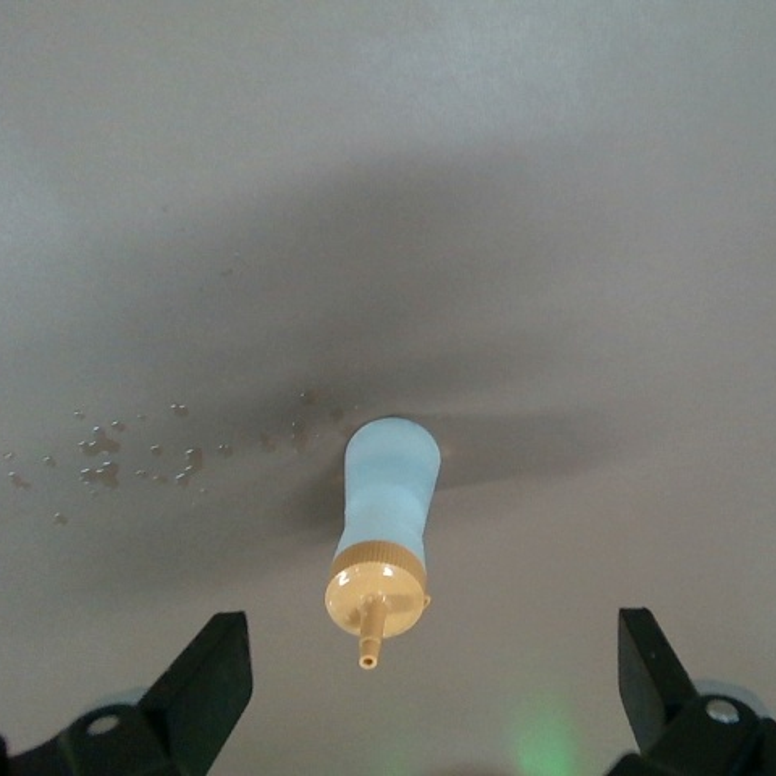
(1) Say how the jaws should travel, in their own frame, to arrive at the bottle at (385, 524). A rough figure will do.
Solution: The hand-frame displacement from the fingertips to the bottle at (385, 524) is 0.04 m to the left, 0.04 m down and 0.19 m forward.
